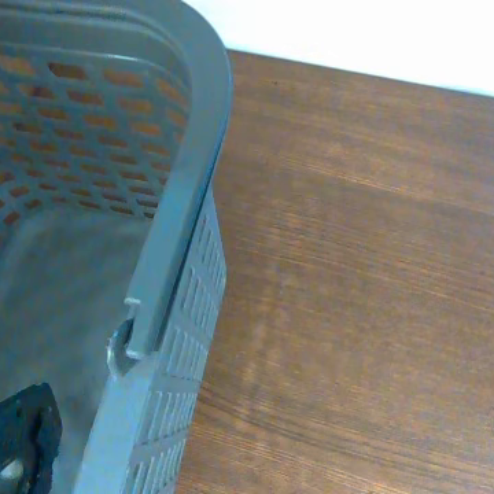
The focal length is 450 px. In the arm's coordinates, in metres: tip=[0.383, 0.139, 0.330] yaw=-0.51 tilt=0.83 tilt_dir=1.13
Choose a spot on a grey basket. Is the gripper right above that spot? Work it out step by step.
Grey basket: at (34, 110)
Going straight down, the gripper lands at: (306, 419)
Gap right in the image ≈ -0.188 m
Gap up in the image ≈ 0.202 m
Image right, in the arm's axes = (cos(yaw), sin(yaw)) = (cos(-0.51), sin(-0.51)) = (0.873, -0.488)
Image up, in the arm's axes = (-sin(yaw), cos(yaw)) = (0.488, 0.873)
Move = gap right * image right + gap up * image up = -0.188 * (0.873, -0.488) + 0.202 * (0.488, 0.873) = (-0.066, 0.268) m
Goal = tip + move = (0.383, 0.139) + (-0.066, 0.268) = (0.317, 0.407) m
Length of the move = sqrt((-0.066)^2 + 0.268^2) = 0.276 m
Lined up (within 0.02 m)? 0.276 >= 0.02, so no
